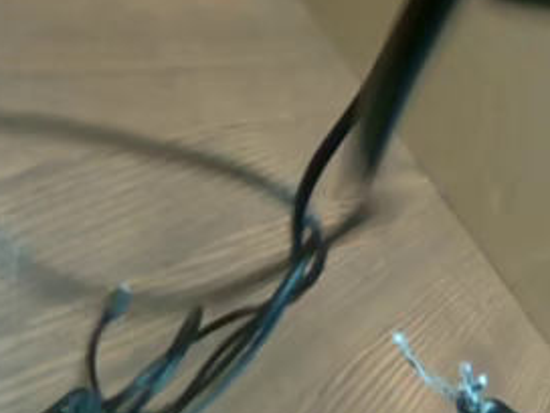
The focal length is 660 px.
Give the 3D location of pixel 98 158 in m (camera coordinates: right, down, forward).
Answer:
(-0.157, -0.042, 0.589)

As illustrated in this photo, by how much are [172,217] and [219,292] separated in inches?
3.20

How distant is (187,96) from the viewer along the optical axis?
2.381 feet

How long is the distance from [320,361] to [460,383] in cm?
22.2

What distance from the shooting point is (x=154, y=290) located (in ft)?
1.800

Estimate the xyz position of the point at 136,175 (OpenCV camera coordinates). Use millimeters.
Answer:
(-126, -29, 607)

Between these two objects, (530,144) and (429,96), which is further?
(429,96)

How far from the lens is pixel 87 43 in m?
0.664

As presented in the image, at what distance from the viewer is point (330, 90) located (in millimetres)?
958

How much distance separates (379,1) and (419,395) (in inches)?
23.44

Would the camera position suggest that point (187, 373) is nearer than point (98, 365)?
No

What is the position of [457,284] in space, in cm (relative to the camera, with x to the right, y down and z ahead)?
(24.9, 10.5, 88.7)

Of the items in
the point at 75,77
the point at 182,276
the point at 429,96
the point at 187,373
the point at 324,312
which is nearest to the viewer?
the point at 187,373

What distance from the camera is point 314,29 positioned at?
1.039m

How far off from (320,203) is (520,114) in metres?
0.348

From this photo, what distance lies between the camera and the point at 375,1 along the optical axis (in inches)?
39.30

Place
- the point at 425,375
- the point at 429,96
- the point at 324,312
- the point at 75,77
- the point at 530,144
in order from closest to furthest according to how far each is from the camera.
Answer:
the point at 75,77, the point at 324,312, the point at 425,375, the point at 530,144, the point at 429,96

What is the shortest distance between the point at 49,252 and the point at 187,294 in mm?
123

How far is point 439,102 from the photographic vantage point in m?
0.977

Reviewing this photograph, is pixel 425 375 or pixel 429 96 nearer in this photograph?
pixel 425 375

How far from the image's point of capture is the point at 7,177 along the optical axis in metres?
0.517

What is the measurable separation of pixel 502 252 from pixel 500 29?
0.324 meters

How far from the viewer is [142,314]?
528 millimetres
